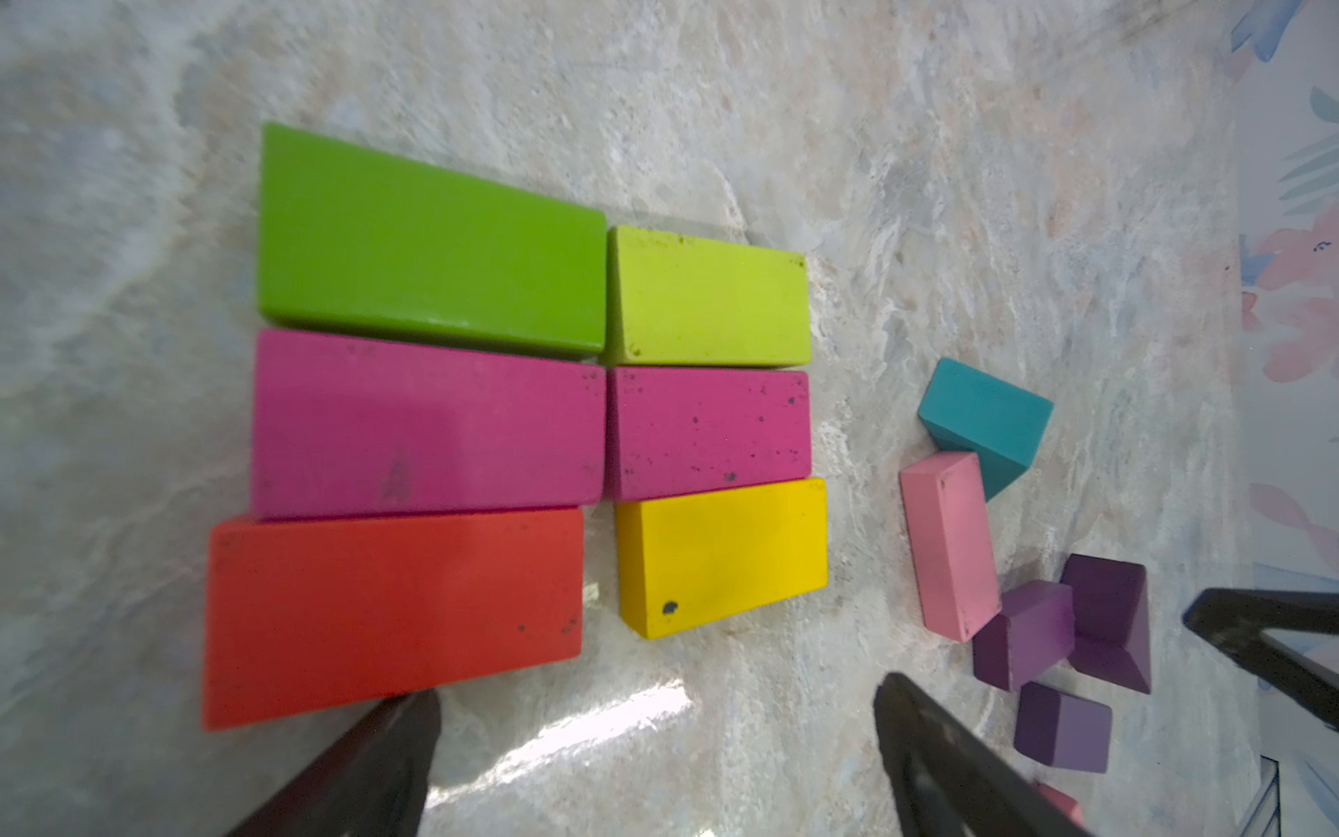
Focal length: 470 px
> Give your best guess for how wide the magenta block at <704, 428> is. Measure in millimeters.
28 mm
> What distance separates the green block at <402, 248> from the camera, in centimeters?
8.5 cm
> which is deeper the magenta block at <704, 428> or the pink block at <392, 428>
the magenta block
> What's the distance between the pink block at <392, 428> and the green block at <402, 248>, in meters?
0.030 m
